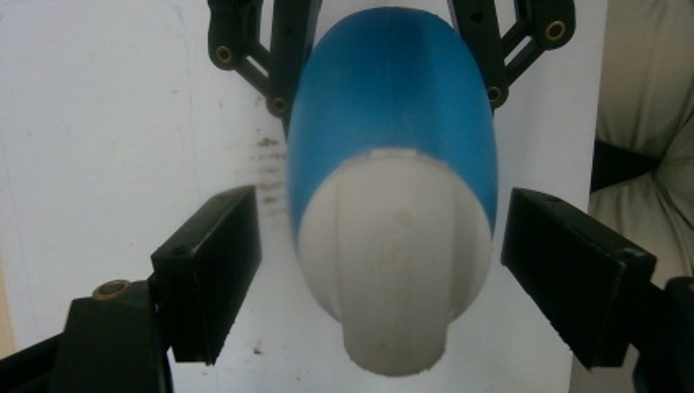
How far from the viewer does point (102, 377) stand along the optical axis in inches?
2.41

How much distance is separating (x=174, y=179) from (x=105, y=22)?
135 mm

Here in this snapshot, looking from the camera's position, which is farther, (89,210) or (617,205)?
(617,205)

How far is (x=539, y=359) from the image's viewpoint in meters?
0.275

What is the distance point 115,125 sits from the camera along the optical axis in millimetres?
292

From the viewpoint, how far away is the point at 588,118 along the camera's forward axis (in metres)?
0.245

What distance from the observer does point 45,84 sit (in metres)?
0.295

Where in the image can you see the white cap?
(393, 271)

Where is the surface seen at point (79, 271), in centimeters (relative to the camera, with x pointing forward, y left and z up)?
(31.8, 24.1, -6.8)

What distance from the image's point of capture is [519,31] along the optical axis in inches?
3.33

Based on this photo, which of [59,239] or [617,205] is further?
[617,205]

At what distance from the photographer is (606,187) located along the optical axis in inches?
15.47

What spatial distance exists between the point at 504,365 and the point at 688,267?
8.99 inches

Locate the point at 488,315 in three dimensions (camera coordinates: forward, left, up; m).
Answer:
(0.275, -0.112, -0.093)

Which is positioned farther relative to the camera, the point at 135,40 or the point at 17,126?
the point at 17,126

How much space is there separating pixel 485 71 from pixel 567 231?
1.99 inches

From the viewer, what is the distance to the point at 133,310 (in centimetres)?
7.7

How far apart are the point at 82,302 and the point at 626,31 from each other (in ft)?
1.463
